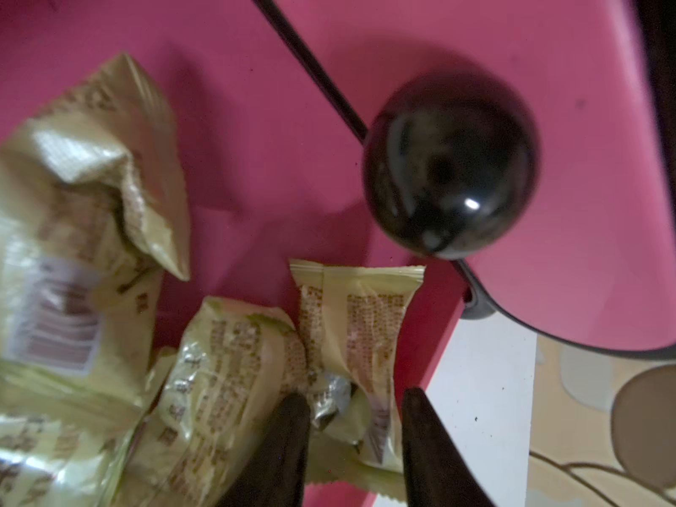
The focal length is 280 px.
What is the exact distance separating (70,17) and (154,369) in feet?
0.32

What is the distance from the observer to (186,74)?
0.303 ft

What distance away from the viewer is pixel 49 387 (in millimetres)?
72

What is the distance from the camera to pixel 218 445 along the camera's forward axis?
0.273ft

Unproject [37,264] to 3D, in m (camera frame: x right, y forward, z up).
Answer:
(-0.065, 0.064, -0.002)

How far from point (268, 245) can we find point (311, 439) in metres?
0.07

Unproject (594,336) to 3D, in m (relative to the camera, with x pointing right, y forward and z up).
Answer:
(0.099, 0.105, -0.030)

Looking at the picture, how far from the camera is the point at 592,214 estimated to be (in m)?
0.07

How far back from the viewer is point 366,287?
0.10 m

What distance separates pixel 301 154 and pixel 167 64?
5.0 cm

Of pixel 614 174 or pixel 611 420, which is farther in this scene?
pixel 611 420

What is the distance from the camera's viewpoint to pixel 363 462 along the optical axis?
101mm

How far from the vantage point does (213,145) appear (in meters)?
0.10

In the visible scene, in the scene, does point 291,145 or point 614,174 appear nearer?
point 614,174

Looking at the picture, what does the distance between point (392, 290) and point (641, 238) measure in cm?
6.6

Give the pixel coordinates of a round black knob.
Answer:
[448, 166]

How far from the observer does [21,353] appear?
65 millimetres

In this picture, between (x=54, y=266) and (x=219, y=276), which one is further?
(x=219, y=276)
